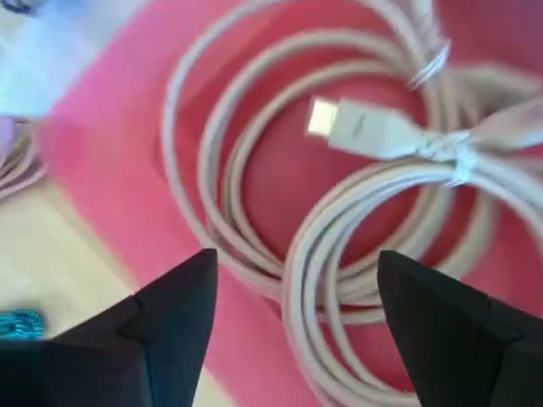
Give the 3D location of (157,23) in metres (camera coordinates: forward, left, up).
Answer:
(0.198, 0.061, 0.097)

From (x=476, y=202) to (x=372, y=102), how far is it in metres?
0.066

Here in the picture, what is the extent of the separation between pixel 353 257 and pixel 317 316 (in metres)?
0.033

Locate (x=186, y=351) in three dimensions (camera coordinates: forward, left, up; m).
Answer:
(0.077, 0.018, -0.031)

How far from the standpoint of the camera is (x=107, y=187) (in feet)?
0.705

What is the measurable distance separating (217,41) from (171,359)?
0.158 metres

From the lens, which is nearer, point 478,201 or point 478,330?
point 478,330

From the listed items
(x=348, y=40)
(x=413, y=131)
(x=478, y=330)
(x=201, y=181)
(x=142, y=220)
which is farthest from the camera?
(x=142, y=220)

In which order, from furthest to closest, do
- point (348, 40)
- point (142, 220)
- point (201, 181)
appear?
1. point (142, 220)
2. point (201, 181)
3. point (348, 40)

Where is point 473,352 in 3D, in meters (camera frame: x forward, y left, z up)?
(0.066, -0.036, -0.027)

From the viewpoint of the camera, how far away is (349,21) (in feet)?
0.562

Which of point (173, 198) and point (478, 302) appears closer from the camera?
point (478, 302)

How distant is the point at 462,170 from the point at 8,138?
0.808 feet

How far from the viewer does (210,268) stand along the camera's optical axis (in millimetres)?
92

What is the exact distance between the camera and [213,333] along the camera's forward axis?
0.208 meters

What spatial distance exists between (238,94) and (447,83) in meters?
0.092

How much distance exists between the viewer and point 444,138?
138 millimetres

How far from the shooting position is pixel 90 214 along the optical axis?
219 mm

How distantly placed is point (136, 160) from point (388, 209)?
0.139 m

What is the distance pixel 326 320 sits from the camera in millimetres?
172

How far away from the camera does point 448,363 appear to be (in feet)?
0.241

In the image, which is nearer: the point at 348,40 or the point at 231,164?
the point at 348,40

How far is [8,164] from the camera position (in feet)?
0.729
